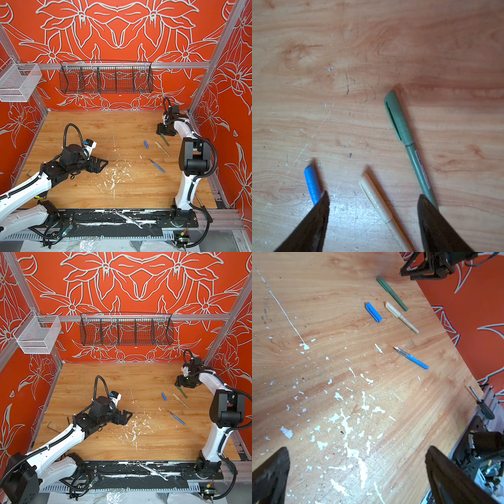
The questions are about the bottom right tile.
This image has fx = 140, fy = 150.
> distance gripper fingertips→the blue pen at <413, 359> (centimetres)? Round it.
35
